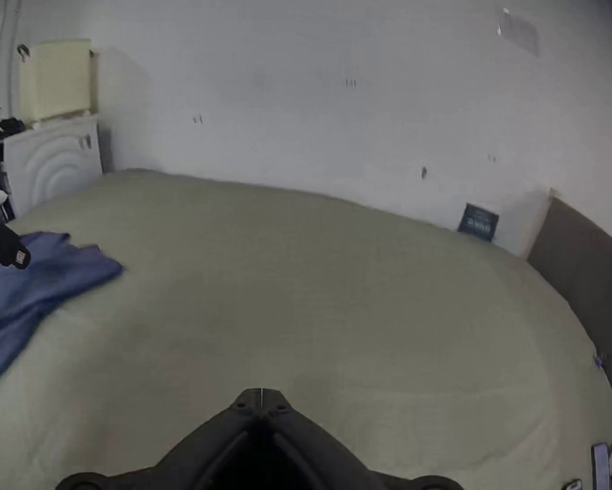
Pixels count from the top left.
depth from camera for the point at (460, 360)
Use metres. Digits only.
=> 0.337
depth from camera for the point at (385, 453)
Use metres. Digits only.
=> 0.203
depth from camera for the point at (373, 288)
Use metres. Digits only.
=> 0.474
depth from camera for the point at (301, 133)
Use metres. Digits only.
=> 0.953
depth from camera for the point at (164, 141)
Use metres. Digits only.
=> 1.060
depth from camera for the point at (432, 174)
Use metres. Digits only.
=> 0.918
